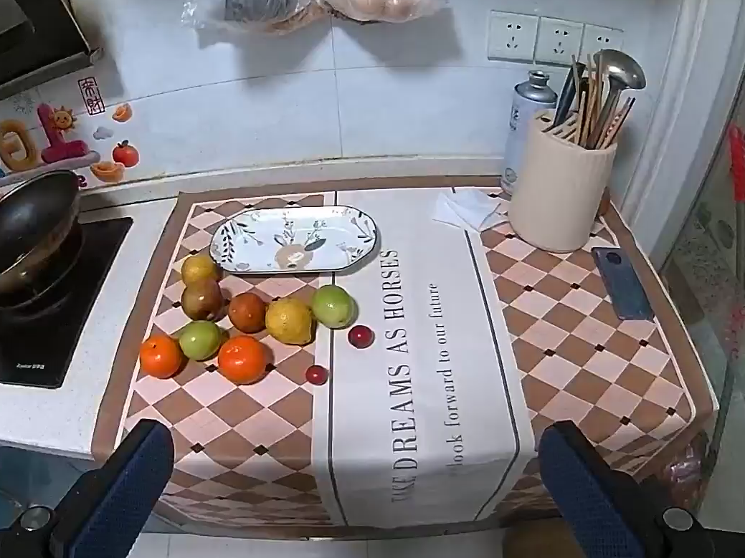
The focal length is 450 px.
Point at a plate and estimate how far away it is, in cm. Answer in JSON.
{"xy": [264, 241], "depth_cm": 74.3}
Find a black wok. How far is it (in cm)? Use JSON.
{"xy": [13, 241], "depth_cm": 70.8}
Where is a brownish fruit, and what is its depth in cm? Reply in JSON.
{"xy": [248, 309], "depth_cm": 59.8}
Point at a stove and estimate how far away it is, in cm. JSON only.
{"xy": [17, 342], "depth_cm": 62.7}
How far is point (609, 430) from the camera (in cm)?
48.8
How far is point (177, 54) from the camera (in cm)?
65.0
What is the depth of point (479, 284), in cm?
66.6
